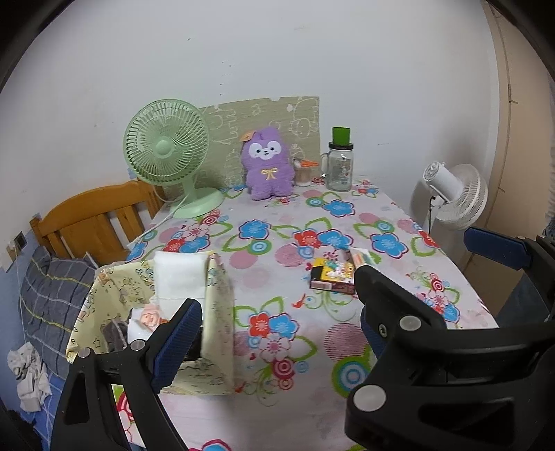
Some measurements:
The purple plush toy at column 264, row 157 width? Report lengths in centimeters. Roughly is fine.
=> 13 cm.
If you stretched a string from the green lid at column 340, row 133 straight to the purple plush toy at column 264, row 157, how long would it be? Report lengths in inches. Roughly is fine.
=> 9 in.
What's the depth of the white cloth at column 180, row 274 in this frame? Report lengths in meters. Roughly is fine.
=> 0.23 m.
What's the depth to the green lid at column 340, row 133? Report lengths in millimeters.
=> 512 mm.
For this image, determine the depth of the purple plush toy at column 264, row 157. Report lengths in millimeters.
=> 557 mm.
